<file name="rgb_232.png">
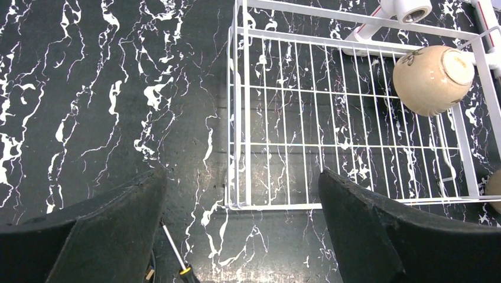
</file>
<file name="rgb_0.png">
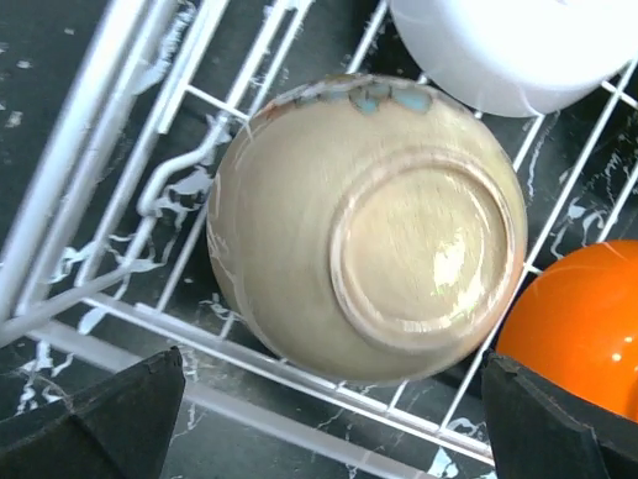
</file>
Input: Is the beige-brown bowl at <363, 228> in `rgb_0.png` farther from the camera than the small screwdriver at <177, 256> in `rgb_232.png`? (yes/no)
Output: No
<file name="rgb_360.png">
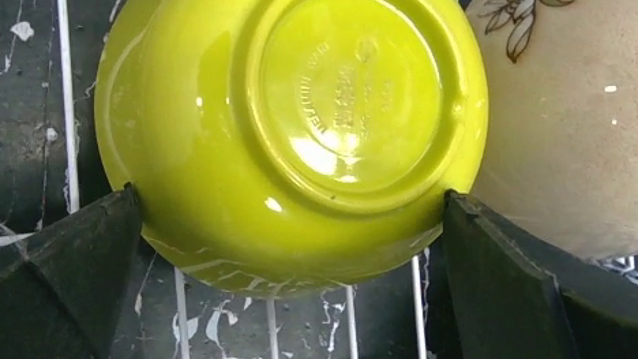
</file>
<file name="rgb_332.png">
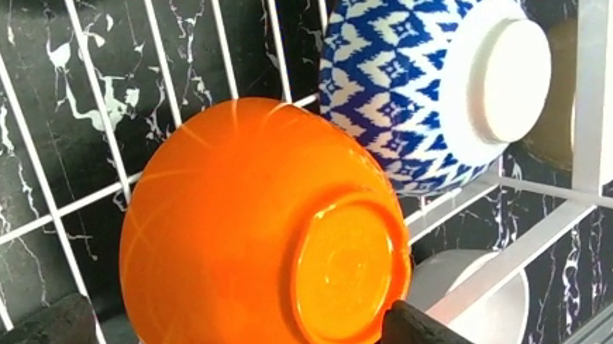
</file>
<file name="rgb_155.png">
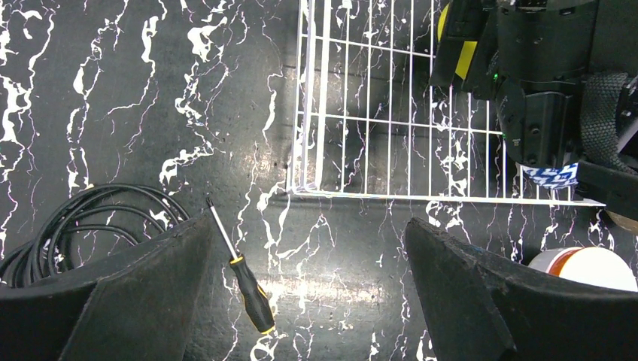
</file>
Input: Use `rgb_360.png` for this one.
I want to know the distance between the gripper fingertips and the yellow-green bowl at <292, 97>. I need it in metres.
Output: About 0.031 meters
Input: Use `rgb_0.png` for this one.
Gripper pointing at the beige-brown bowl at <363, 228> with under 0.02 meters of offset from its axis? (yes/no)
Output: No
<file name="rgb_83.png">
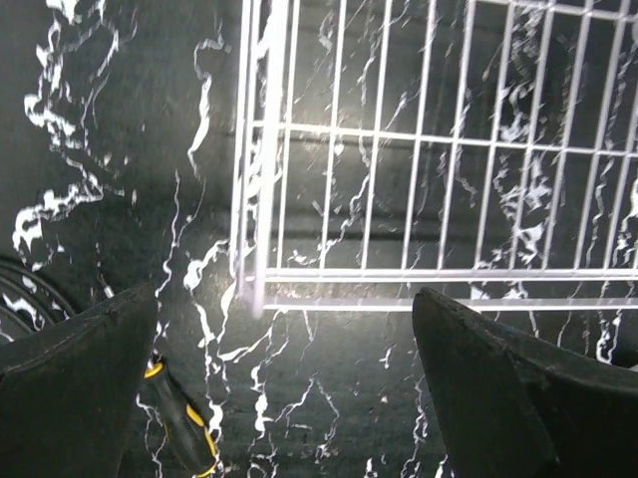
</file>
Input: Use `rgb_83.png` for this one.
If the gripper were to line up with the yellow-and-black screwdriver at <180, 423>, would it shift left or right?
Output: Left
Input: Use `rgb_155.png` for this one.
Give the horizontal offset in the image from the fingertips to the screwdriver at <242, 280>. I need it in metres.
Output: 0.073 meters left
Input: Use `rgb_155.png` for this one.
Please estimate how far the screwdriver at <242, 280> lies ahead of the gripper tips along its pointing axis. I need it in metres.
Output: About 0.060 meters
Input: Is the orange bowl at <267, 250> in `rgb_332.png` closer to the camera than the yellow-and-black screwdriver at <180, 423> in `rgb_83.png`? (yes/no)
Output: Yes
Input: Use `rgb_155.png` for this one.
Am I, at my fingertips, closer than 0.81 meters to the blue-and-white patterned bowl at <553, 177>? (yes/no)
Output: Yes
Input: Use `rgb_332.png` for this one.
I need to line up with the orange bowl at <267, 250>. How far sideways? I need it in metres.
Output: 0.009 meters right
